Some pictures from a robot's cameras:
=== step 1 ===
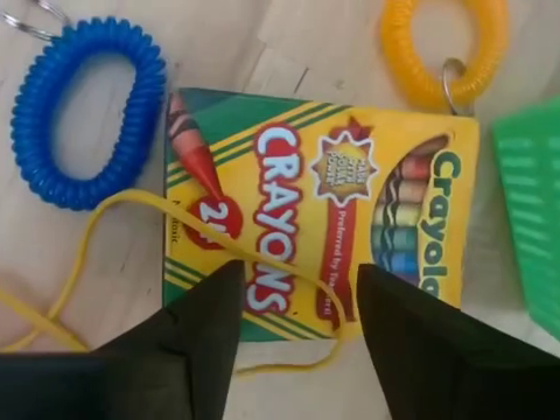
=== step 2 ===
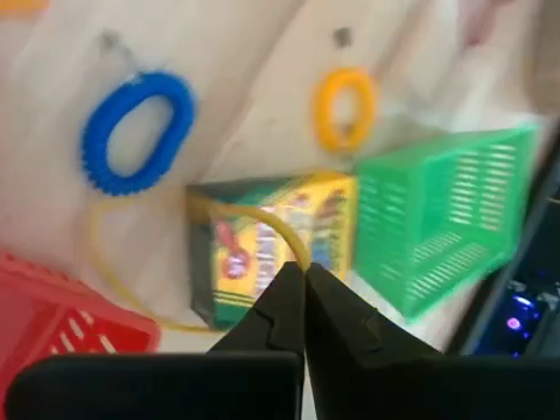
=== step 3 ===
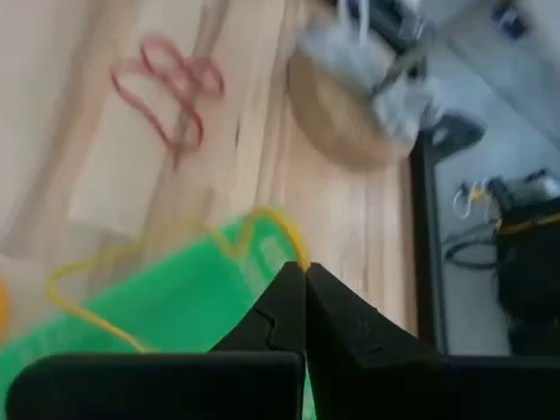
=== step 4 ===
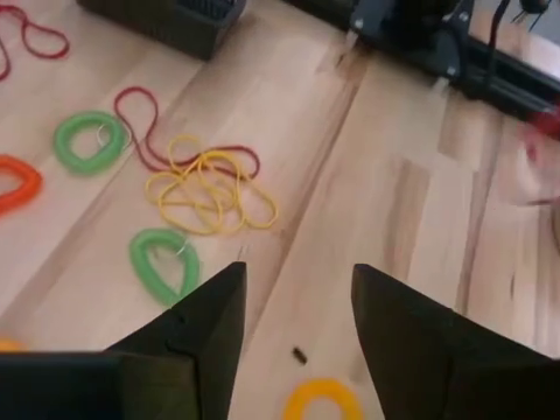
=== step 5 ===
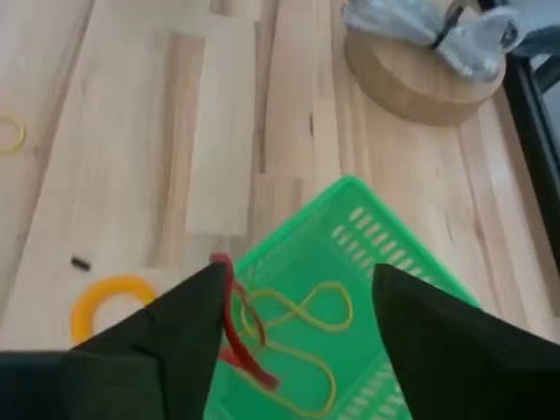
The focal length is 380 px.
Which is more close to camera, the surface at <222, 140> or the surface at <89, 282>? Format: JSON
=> {"answer": "surface at <89, 282>"}
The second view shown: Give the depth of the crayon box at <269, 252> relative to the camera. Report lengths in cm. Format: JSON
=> {"answer_cm": 19.9}
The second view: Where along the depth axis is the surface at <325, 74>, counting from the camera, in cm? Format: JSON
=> {"answer_cm": 22.6}
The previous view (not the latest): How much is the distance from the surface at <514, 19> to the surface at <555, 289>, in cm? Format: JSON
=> {"answer_cm": 37.9}
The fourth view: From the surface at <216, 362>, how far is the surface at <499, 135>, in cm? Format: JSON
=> {"answer_cm": 42.3}
